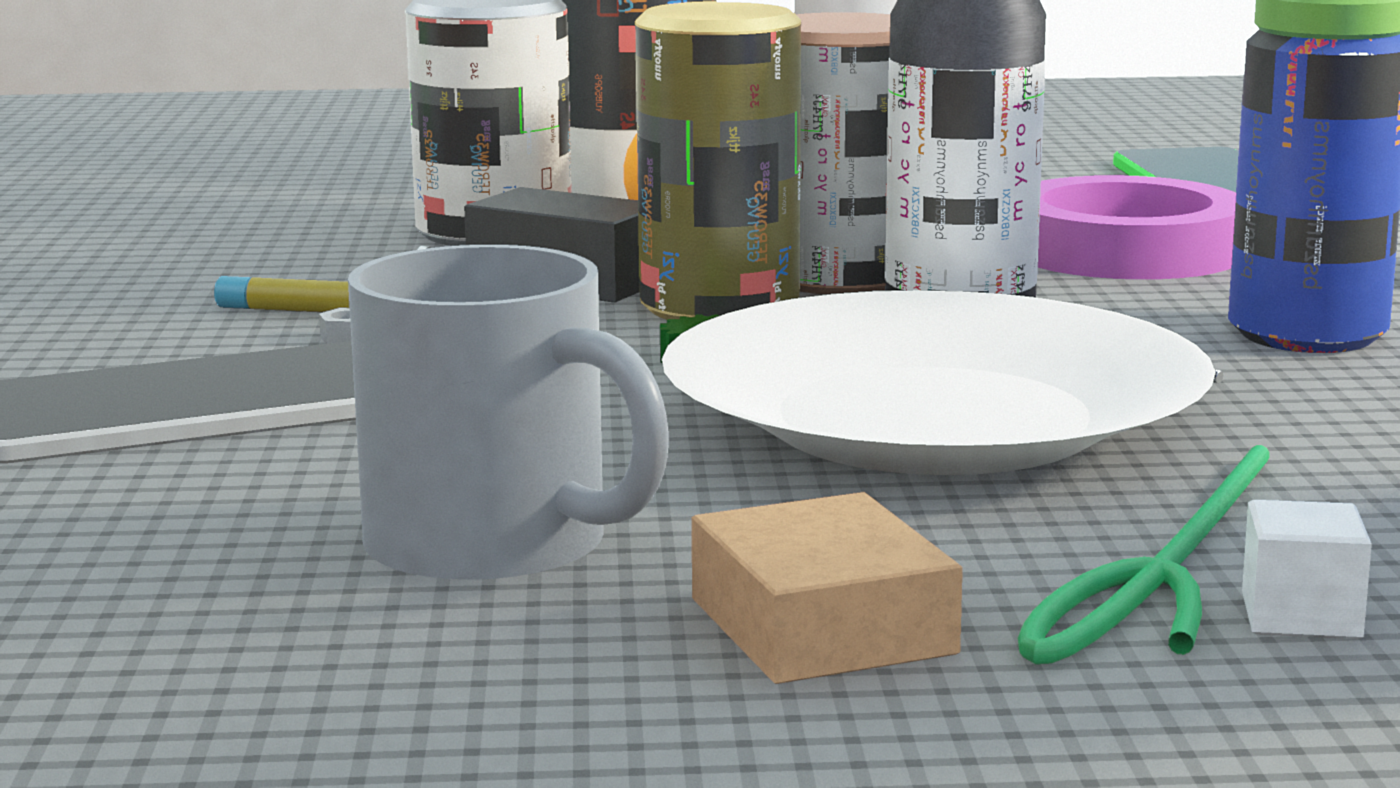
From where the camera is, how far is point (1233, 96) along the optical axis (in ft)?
4.610

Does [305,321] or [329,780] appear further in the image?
[305,321]

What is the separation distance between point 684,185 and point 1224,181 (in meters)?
0.362

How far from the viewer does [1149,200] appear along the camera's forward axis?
3.395ft

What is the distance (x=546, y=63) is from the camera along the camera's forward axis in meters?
1.006

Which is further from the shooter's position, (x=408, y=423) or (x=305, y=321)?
(x=305, y=321)

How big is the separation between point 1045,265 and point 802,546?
0.422 meters

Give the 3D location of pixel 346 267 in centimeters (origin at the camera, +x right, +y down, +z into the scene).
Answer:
(-15.8, -5.6, 98.9)

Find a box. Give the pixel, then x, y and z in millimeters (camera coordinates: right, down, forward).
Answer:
(825, 586), at (32, 48, 558)

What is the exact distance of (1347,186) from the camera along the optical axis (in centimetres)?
82.0

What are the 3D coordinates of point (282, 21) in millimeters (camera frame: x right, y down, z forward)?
(-872, -778, 4633)

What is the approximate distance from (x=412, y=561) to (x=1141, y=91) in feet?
2.971

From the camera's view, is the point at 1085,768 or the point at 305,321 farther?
the point at 305,321

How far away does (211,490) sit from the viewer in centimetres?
70.5

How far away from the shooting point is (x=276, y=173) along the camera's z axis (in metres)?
1.193

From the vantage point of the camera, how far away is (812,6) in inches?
43.01

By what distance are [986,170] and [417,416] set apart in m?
0.317

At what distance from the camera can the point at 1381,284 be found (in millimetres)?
839
